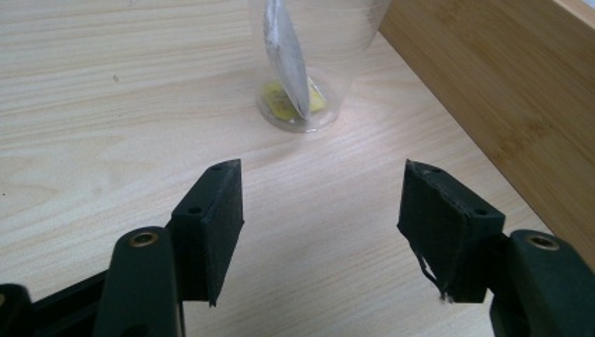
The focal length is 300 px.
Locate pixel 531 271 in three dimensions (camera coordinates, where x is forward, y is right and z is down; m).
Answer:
(0.057, 0.044, 0.020)

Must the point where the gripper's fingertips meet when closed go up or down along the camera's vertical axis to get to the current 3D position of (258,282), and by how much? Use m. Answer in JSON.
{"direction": "down", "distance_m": 0.039}

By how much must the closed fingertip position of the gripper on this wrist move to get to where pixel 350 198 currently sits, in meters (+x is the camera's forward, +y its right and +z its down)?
(0.035, 0.016, 0.008)

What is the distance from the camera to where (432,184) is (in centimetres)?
8.5

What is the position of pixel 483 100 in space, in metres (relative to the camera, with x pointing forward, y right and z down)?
(0.165, 0.102, -0.037)

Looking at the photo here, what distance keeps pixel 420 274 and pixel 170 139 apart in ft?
0.441

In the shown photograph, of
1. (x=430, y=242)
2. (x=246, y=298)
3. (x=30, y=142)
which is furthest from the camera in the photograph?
(x=30, y=142)

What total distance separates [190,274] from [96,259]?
0.243 feet

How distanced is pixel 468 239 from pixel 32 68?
0.739 ft

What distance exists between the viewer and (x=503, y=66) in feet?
0.494

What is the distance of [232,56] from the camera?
194 mm

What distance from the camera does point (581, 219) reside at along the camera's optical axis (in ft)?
0.450

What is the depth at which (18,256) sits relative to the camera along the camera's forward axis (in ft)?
0.382

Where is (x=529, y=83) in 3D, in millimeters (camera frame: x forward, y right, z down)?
(141, 109, -40)

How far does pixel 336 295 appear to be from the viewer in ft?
0.402

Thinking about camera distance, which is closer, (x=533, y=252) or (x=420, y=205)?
(x=533, y=252)

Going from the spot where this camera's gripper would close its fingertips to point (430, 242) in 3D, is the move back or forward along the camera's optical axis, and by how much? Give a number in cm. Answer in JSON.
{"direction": "back", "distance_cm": 2.8}

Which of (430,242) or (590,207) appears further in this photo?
(590,207)

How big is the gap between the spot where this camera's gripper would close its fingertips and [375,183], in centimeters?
5.1

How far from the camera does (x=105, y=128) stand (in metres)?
0.154

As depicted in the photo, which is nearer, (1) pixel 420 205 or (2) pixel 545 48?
(1) pixel 420 205

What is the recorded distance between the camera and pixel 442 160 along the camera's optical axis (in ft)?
0.549

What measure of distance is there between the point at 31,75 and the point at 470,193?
0.220 metres

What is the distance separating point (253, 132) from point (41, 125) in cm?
10.5

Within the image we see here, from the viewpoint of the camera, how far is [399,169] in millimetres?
161

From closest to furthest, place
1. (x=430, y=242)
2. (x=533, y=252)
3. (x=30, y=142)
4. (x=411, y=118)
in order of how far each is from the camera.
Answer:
(x=533, y=252), (x=430, y=242), (x=30, y=142), (x=411, y=118)

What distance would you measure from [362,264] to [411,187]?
0.052 meters
